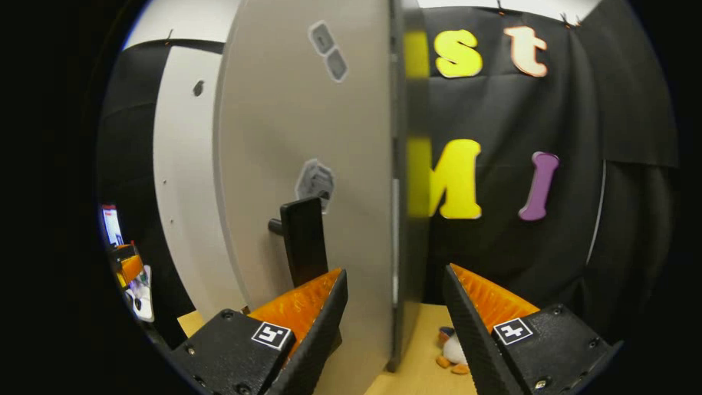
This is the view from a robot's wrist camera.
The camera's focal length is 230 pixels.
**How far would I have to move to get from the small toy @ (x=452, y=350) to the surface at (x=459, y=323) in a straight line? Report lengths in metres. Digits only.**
0.539

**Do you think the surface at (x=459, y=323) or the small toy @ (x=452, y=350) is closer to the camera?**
surface at (x=459, y=323)

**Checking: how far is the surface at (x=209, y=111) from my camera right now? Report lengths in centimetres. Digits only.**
46.0

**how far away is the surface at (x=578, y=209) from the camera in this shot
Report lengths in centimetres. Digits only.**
52.7

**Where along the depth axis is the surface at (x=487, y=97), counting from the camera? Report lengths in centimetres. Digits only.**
59.4

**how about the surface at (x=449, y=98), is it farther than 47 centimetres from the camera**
Yep

